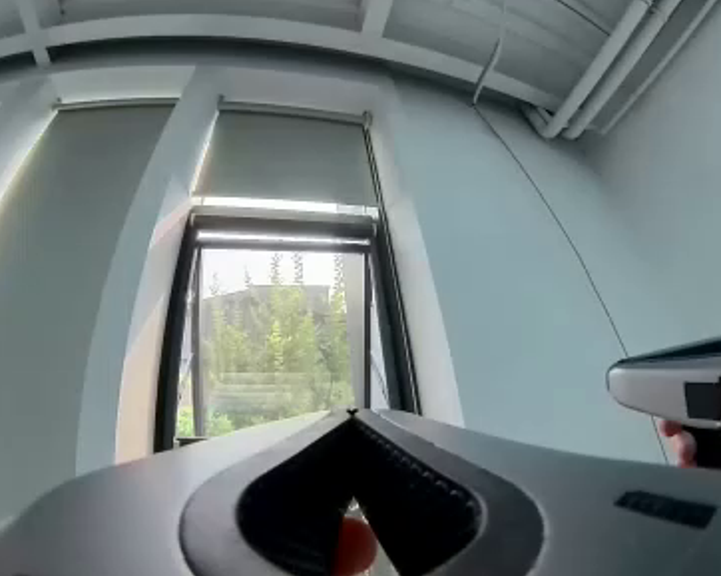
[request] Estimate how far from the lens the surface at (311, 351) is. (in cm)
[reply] 119
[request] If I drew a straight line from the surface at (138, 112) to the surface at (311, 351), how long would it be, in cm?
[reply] 136
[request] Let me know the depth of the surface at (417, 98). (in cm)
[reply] 133
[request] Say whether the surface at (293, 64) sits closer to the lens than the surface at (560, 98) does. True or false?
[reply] True.
